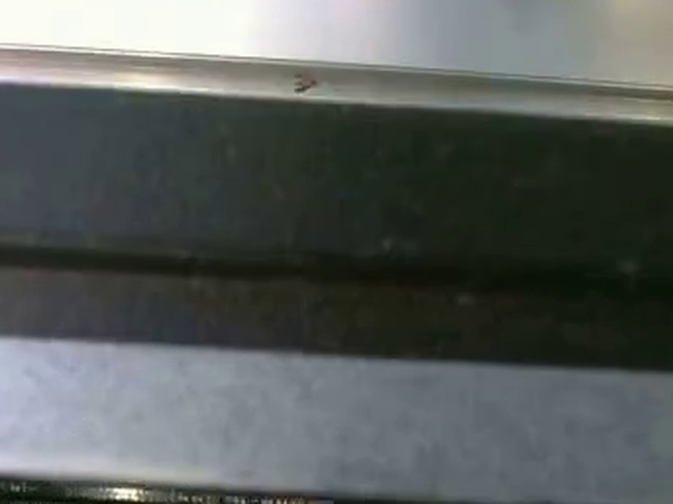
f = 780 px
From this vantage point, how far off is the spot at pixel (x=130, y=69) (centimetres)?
22.9 cm
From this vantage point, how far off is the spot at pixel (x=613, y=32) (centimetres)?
22.7 cm
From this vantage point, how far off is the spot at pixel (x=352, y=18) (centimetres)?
22.9 cm
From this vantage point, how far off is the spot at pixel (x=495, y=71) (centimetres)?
22.6 cm
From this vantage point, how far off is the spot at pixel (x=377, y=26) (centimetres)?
22.8 cm
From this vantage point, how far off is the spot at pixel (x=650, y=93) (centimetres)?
22.3 cm
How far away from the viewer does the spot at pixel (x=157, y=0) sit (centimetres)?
23.0 cm
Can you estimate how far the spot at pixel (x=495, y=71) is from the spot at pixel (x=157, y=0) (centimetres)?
9.8 cm
